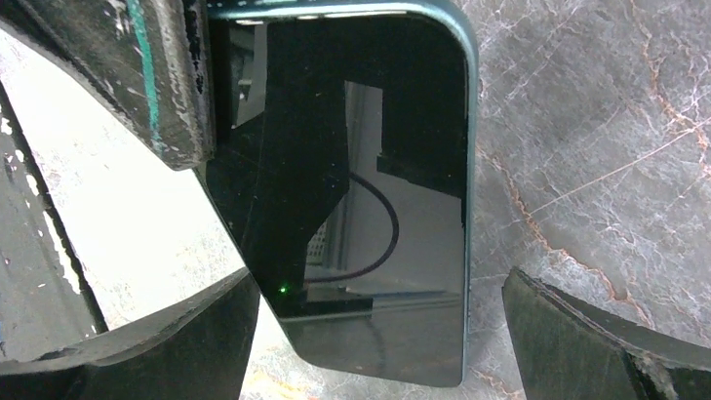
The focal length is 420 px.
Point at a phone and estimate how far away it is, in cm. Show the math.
Position in the image: (339, 173)
Edges: (206, 182), (471, 190)
Size in pixels = √((471 − 206)² + (190 − 182)²) = 265 px
True size ≈ 6.6 cm
Depth = focal length × true size ÷ size in pixels = 420 × 6.6 ÷ 265 = 10.5 cm
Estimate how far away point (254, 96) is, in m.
0.085
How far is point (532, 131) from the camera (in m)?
0.159
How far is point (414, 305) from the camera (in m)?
0.133
